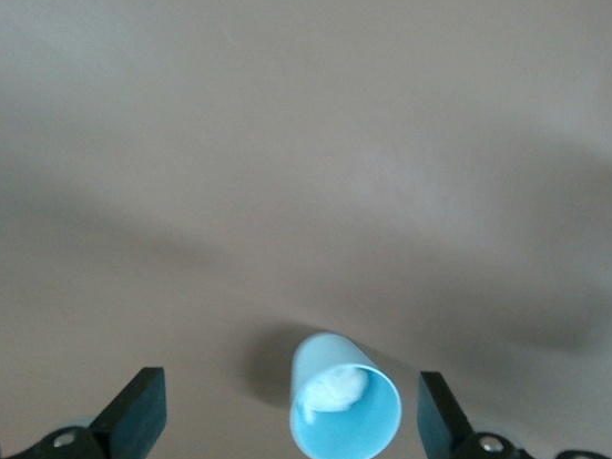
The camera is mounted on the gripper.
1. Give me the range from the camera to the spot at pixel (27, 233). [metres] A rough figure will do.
0.32 metres
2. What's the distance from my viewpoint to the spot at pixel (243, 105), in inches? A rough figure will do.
13 inches
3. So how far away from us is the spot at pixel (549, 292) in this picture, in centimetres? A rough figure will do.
38 centimetres
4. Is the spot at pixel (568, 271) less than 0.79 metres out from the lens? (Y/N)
Y
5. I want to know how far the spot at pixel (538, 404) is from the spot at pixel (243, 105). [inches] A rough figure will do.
15 inches
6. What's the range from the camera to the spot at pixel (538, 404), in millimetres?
399 millimetres
